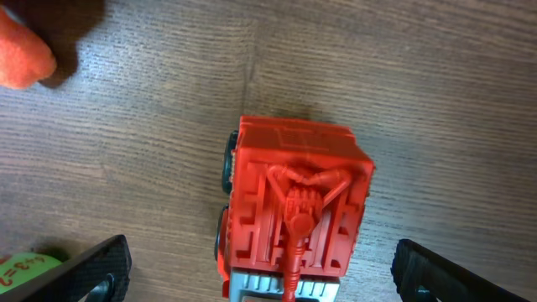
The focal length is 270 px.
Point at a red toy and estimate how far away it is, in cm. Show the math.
Location: (299, 175)
Edge pixels: (229, 205), (361, 218)
Size in pixels = √((361 − 229)² + (218 − 205)²) = 133 px
Physical size ≈ 4.5 cm
Depth = focal length × physical size / size in pixels = 270 × 4.5 / 133 = 9.1 cm
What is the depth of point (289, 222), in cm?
8.3
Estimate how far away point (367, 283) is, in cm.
18.4
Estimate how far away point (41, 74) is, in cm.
13.2
